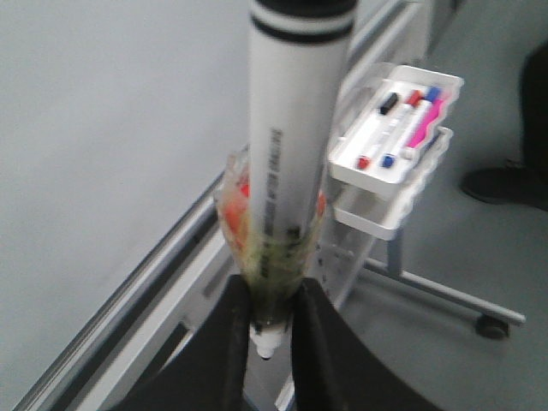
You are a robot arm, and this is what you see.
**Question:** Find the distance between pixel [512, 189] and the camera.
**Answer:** 1.213 m

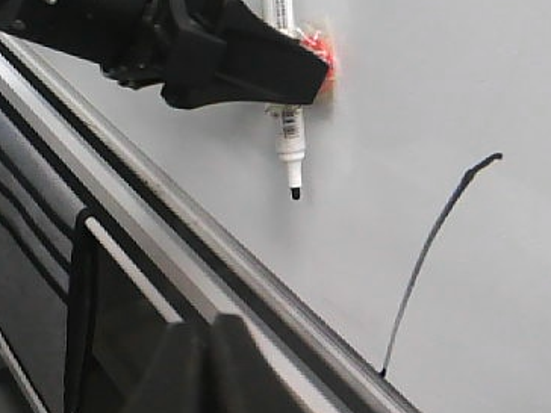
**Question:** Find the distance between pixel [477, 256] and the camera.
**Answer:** 0.319 m

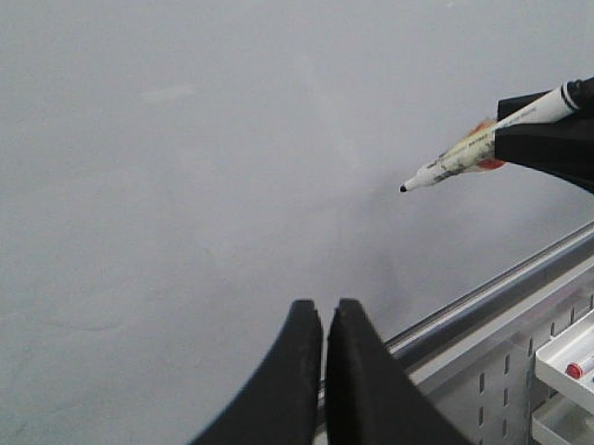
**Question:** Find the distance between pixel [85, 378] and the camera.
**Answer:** 0.320 m

